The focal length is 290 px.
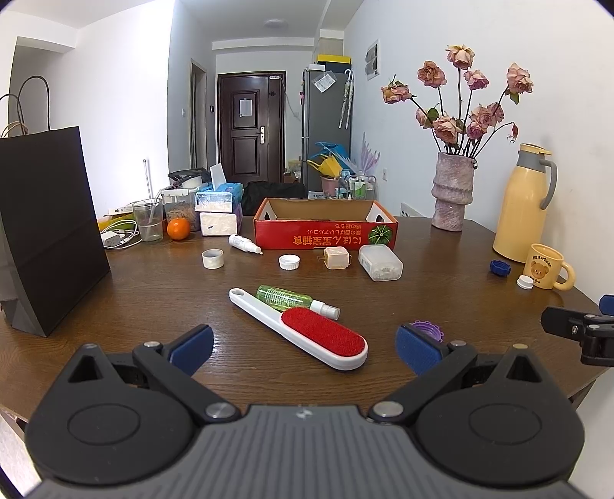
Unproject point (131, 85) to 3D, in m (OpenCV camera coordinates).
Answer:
(-1.846, -1.809, 2.232)

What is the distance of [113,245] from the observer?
66.2 cm

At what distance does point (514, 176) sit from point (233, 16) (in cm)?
400.8

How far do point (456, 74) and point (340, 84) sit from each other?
7.238ft

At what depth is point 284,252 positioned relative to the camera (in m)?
0.657

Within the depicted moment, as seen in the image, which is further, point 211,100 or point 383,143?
point 211,100

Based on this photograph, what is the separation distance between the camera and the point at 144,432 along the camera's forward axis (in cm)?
4.5

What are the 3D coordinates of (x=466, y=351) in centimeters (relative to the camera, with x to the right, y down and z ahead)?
(5.6, 3.3, 8.5)

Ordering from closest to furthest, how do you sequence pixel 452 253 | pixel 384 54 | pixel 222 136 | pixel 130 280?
pixel 130 280
pixel 452 253
pixel 384 54
pixel 222 136

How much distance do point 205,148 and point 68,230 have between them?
4.115m

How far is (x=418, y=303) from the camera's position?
467mm

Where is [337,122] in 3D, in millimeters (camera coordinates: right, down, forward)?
(374, -1578, 3117)

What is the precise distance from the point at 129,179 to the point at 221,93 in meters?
2.623

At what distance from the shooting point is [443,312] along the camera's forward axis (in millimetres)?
442

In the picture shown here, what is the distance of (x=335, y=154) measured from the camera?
2.776 m

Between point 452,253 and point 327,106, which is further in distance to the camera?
point 327,106

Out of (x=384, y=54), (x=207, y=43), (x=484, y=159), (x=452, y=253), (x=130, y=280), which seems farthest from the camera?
(x=207, y=43)

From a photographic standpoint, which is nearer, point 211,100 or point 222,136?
point 211,100

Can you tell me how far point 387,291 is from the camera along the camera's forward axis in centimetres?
50.7

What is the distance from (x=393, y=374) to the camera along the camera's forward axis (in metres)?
0.323

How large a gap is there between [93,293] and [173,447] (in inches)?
22.74

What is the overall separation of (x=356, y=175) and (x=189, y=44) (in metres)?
2.805

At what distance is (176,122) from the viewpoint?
2.782 m
